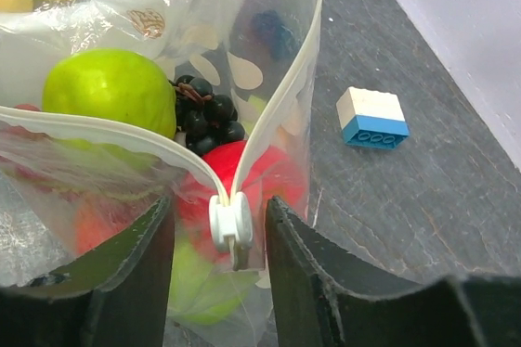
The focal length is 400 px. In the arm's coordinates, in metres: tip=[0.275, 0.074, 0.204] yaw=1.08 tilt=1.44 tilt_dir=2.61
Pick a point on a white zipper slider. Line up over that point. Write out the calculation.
White zipper slider: at (229, 217)
Going straight down, the gripper lands at: (219, 203)
Gap right in the picture ≈ -0.002 m
Gap up in the picture ≈ -0.013 m
Picture right, in the arm's axes = (cos(yaw), sin(yaw)) = (cos(1.08), sin(1.08)) = (0.471, 0.882)
Picture up, in the arm's axes = (-sin(yaw), cos(yaw)) = (-0.882, 0.471)
Move = gap right * picture right + gap up * picture up = -0.002 * (0.471, 0.882) + (-0.013) * (-0.882, 0.471) = (0.011, -0.008) m
Target = tip + move = (0.275, 0.074) + (0.011, -0.008) = (0.286, 0.066) m
Length of the move = sqrt(0.011^2 + (-0.008)^2) = 0.014 m
Lined up already (within 0.02 m)? 0.014 < 0.02, so yes
